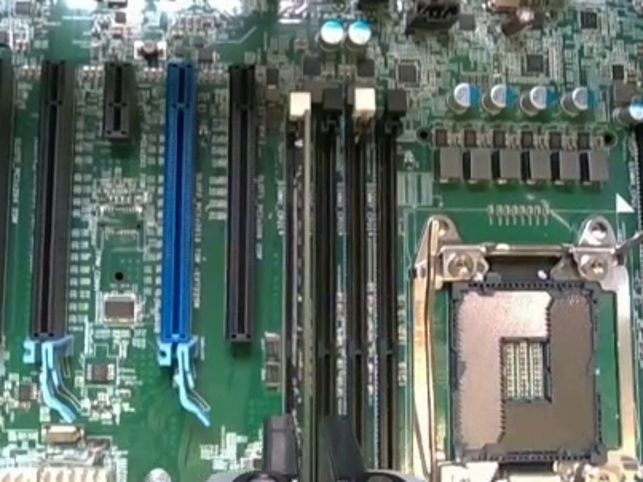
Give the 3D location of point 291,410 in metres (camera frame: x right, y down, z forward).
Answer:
(-0.010, 0.055, 0.209)

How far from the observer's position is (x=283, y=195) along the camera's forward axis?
21.1cm

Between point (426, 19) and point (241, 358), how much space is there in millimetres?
129

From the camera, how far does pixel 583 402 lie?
22.3 centimetres

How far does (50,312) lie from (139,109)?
73 millimetres

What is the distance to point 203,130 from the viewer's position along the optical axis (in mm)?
209

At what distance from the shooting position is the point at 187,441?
204 mm

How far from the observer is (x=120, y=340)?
0.663ft

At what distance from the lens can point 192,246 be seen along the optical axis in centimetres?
20.6

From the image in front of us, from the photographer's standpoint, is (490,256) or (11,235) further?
(490,256)

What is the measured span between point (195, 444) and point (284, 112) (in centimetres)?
11.4

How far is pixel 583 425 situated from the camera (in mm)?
223

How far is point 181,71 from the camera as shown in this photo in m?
0.200

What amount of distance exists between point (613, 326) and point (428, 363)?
0.219ft

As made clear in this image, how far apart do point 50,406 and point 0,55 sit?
0.116 metres

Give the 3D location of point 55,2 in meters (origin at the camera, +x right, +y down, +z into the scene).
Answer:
(-0.091, -0.082, 0.202)

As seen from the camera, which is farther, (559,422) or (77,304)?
(559,422)

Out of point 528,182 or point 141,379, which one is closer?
point 141,379

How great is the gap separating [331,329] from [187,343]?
0.047 m

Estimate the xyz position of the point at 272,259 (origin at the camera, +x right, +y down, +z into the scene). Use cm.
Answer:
(-1.7, 0.6, 21.1)

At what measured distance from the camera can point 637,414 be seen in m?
0.227
